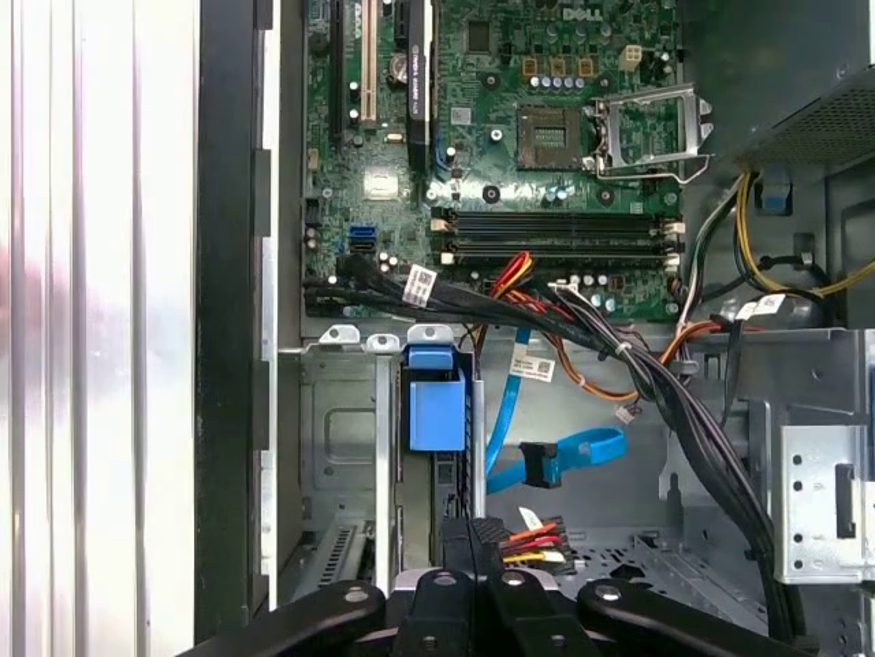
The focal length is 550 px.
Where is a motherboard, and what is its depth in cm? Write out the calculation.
Location: (457, 136)
Edge pixels: (306, 155), (661, 160)
Apparent size = sqrt((661 - 306)**2 + (160 - 155)**2) = 355 px
True size ~ 22.1 cm
Depth = focal length * true size / apparent size = 550 * 22.1 / 355 = 34.2 cm
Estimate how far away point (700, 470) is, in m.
0.243
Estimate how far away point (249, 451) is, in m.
0.188
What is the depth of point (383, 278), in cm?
28.1
